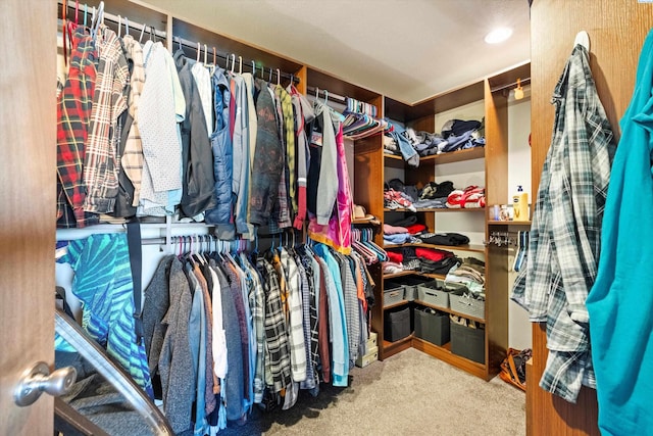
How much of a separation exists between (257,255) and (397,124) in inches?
75.9

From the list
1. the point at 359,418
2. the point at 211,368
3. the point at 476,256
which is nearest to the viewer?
the point at 211,368

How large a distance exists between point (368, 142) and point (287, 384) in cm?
192

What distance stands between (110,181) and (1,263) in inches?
35.3

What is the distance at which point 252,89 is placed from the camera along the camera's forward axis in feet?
4.75

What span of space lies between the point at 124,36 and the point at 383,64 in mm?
1674

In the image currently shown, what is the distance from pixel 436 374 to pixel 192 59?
271 cm

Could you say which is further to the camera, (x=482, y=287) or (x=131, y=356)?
(x=482, y=287)

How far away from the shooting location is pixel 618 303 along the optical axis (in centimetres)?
61

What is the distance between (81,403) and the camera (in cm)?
87

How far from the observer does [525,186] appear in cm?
220

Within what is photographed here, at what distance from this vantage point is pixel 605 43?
29.5 inches

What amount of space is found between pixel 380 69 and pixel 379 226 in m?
1.29

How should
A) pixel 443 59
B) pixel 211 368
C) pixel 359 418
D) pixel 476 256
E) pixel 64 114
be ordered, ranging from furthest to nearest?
pixel 476 256, pixel 443 59, pixel 359 418, pixel 211 368, pixel 64 114

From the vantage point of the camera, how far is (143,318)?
4.14 ft

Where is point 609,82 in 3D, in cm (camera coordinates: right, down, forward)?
(80, -38, 74)

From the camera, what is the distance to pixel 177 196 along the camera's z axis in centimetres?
119

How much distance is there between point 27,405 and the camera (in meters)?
0.37

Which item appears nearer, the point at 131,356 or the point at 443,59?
the point at 131,356

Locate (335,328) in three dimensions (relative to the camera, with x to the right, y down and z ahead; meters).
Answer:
(0.05, 0.68, 1.63)

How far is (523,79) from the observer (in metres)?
2.00

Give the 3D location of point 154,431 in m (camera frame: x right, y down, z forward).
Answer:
(-0.48, 0.59, 0.73)
